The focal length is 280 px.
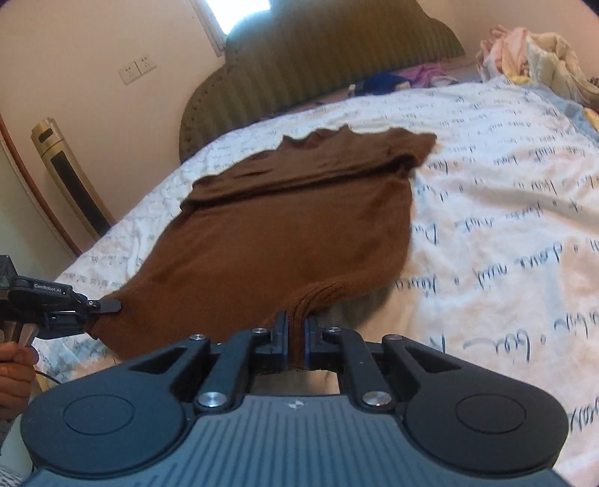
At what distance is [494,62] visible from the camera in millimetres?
544

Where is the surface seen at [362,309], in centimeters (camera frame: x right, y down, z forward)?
(5.3, 4.6, 21.3)

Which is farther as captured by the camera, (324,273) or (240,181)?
(240,181)

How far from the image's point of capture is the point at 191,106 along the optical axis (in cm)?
107.3

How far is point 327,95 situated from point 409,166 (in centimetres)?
115.3

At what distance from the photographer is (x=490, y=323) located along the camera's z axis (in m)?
0.16

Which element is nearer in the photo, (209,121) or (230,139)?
(230,139)

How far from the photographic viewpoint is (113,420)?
0.04 m

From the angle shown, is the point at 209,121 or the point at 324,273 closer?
the point at 324,273

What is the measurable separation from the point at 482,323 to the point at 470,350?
23 millimetres

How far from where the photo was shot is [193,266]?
13.34 inches

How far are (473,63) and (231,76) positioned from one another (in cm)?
141.4

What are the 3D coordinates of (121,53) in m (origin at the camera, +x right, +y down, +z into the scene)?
(-0.786, -0.895, 0.843)

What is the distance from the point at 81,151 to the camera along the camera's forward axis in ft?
3.06

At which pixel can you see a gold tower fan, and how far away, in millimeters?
[67,176], 814 millimeters

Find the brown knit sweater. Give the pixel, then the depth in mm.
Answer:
(285,232), 331 mm

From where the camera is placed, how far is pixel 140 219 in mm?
588

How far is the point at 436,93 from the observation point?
1.780 ft

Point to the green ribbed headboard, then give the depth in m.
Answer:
[318, 64], 1.188 m

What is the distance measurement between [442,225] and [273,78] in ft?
4.02
